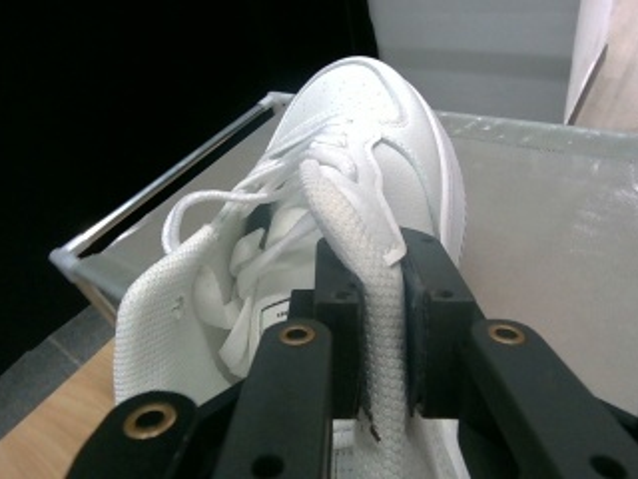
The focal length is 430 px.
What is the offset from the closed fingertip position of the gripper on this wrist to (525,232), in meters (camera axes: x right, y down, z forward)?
(0.108, -0.010, 0.137)

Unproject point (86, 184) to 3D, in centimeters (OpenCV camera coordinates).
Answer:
(-65.9, -15.6, 125.8)

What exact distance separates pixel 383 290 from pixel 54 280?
144.9 centimetres

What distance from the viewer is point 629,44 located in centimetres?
196.6

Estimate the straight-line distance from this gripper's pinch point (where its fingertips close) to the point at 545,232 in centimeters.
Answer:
17.8

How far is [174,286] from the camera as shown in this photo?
117 mm

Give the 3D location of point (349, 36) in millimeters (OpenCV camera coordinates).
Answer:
(120, -777, 1653)

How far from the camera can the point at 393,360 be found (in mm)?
84

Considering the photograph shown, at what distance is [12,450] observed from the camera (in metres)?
0.45

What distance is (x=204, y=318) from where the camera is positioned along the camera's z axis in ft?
0.45

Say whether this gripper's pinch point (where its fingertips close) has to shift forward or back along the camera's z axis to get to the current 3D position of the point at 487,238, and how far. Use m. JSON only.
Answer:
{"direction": "forward", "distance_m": 0.141}

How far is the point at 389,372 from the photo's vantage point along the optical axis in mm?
84

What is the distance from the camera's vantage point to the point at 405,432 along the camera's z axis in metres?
0.08

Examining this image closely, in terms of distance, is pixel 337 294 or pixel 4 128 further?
pixel 4 128

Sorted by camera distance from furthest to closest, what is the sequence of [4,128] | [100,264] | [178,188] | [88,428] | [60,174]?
[60,174], [4,128], [88,428], [178,188], [100,264]

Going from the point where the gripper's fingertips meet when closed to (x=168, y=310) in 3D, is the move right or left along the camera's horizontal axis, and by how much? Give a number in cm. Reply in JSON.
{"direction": "left", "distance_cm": 5.3}

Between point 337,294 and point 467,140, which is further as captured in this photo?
point 467,140

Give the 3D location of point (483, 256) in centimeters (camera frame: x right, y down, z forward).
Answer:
(9.4, 1.0, 24.4)

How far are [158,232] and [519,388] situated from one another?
1.037 feet

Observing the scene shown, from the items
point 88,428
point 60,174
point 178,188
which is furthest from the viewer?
point 60,174

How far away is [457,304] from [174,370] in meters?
0.08

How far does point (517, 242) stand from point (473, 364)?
20.0 cm

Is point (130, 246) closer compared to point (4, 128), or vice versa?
point (130, 246)

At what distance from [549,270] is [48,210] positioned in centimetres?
131.6

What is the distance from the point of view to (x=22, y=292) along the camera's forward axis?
1250 millimetres

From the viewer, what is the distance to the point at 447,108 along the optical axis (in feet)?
5.72
